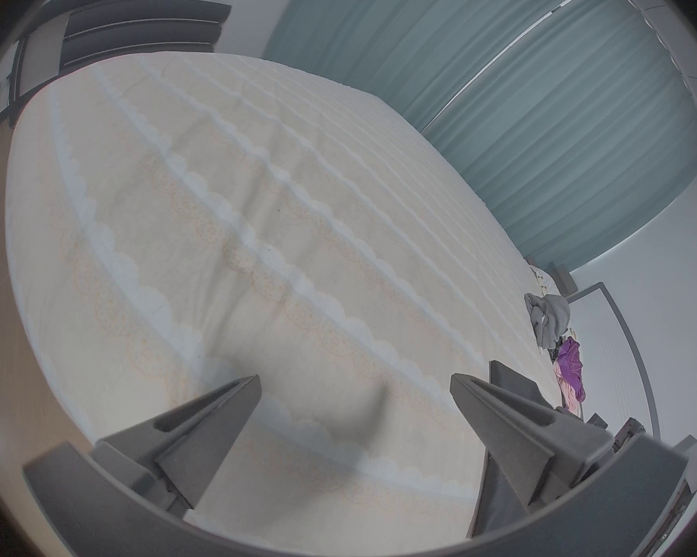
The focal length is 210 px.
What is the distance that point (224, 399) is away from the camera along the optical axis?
6.4cm

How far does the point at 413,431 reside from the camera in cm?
13.0

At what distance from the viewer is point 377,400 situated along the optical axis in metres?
0.129

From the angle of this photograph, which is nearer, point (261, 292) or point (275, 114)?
point (261, 292)

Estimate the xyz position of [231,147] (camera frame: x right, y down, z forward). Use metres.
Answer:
(-0.110, -0.122, 0.159)

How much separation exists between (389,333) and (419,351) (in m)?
0.037

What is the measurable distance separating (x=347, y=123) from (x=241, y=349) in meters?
0.442

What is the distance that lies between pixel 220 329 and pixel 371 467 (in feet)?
0.404

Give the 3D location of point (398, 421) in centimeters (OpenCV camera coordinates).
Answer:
(3.5, 10.3, 12.8)

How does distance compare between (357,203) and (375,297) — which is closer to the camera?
(375,297)

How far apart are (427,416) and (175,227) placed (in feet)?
0.749

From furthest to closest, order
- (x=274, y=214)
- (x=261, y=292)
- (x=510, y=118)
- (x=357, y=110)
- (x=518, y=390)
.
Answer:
(x=510, y=118), (x=357, y=110), (x=518, y=390), (x=274, y=214), (x=261, y=292)

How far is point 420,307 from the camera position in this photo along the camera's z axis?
202 millimetres

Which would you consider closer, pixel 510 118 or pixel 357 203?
pixel 357 203

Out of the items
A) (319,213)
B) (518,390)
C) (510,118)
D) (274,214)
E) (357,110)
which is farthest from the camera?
(510,118)

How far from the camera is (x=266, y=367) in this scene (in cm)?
10.3

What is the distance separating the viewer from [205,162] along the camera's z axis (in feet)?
0.448

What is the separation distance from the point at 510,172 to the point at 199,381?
5.817ft

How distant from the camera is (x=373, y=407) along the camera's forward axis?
4.89 inches

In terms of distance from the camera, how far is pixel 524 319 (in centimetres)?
43.9

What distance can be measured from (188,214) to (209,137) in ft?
0.326

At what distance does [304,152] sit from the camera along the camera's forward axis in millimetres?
218

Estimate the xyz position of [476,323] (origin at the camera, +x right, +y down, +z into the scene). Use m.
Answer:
(0.181, 0.064, 0.259)
